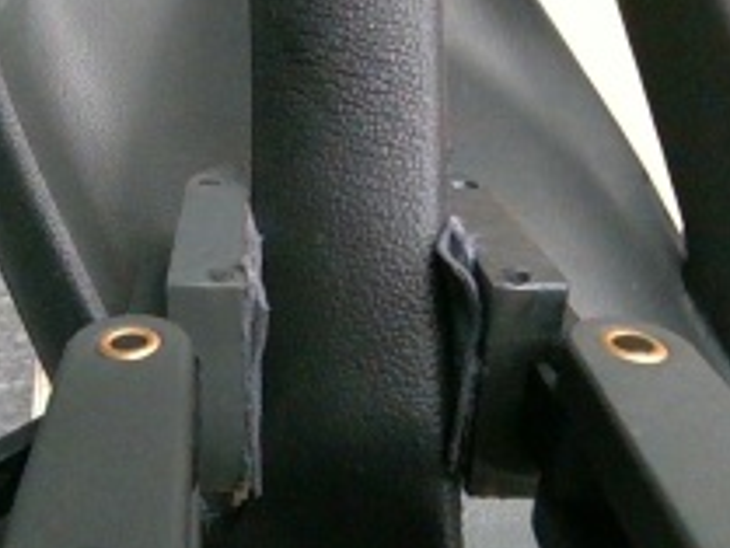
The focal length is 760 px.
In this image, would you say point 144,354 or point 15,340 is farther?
point 15,340

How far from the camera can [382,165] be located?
0.087 m

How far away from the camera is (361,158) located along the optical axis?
3.40 inches

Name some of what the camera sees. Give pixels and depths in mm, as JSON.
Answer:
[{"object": "black slipper", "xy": [354, 113], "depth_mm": 87}]

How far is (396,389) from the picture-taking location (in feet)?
0.278

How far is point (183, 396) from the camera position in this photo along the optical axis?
0.064 meters

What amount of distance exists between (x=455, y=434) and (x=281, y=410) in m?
0.019

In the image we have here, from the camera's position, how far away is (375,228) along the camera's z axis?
0.086 metres

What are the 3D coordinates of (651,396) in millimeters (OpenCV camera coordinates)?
(24, 10, 70)

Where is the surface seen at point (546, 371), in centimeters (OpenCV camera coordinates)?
(1.8, 1.0, 8.1)

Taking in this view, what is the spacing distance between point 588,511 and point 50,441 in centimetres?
4.9

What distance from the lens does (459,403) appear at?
0.085 m

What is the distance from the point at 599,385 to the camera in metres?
0.071

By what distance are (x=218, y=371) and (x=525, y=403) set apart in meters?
0.032

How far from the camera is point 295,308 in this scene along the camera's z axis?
0.280 ft

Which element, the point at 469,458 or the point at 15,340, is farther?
the point at 15,340
